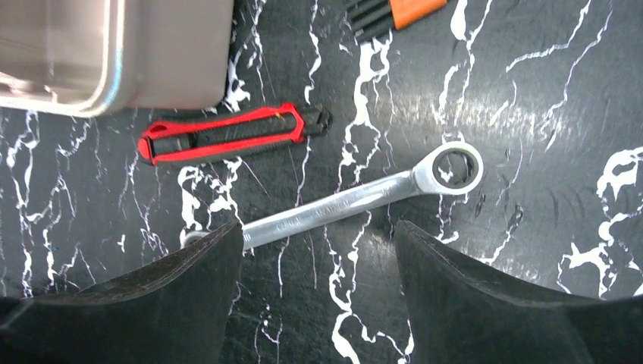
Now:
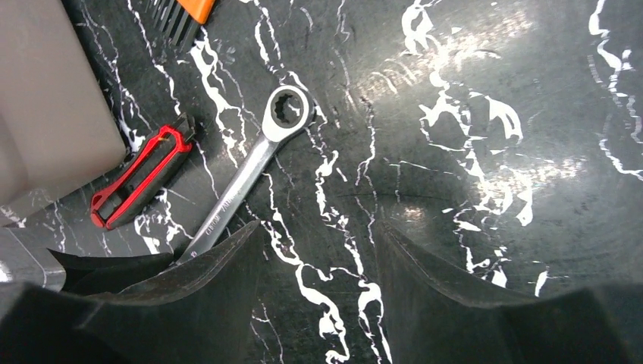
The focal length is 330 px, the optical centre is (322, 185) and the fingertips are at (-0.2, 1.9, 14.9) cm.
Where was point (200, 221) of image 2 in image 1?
[262, 212]
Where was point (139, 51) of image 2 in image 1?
[300, 8]
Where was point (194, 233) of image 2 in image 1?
[248, 220]
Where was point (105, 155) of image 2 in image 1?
[205, 94]
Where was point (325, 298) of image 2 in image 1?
[354, 355]
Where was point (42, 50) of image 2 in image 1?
out of view
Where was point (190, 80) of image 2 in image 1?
[342, 72]
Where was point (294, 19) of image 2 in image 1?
[498, 88]
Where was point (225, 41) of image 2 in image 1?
[408, 60]
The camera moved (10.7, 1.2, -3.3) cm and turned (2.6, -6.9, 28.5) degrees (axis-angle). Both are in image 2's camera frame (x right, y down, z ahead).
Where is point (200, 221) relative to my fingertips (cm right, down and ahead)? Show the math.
In image 1: (262, 212)
Lens distortion: small
Corrected for the turn = (262, 212) rotated by (-2.6, 6.9, -28.5) degrees = (324, 242)
Parallax in x = 324 - 200 = 124 px
Pixels from centre = 324 - 322 = 2 px
Depth = (focal length × move right - pixels from centre × move ahead) / parallax = (330 × 10.7 - 2 × (-3.3)) / 124 = (3531 - (-6.6)) / 124 = 3537.6 / 124 = 28.5 cm
Right of the camera = (x - centre x) × depth / focal length = (200 - 322) × 28.5 / 330 = -10.5 cm
Down from the camera = (y - centre y) × depth / focal length = (221 - 185) × 28.5 / 330 = 3.1 cm
From the fingertips = (right, down, depth) - fingertips = (-10.5, 3.1, 28.5) - (-0.2, 1.9, 14.9) = (-10.3, 1.2, 13.6) cm
Between the fingers? no
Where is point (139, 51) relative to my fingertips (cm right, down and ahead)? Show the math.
In image 1: (300, 8)
Lens distortion: small
Corrected for the turn = (300, 8) rotated by (-2.6, 6.9, -28.5) degrees = (263, 50)
Parallax in x = 263 - 139 = 124 px
Pixels from centre = 263 - 322 = -59 px
Depth = (focal length × move right - pixels from centre × move ahead) / parallax = (330 × 10.7 - (-59) × (-3.3)) / 124 = (3531 - 194.7) / 124 = 3336.3 / 124 = 26.9 cm
Right of the camera = (x - centre x) × depth / focal length = (139 - 322) × 26.9 / 330 = -14.9 cm
Down from the camera = (y - centre y) × depth / focal length = (51 - 185) × 26.9 / 330 = -10.9 cm
From the fingertips = (right, down, depth) - fingertips = (-14.9, -10.9, 26.9) - (-0.2, 1.9, 14.9) = (-14.7, -12.8, 12.0) cm
Between the fingers? no
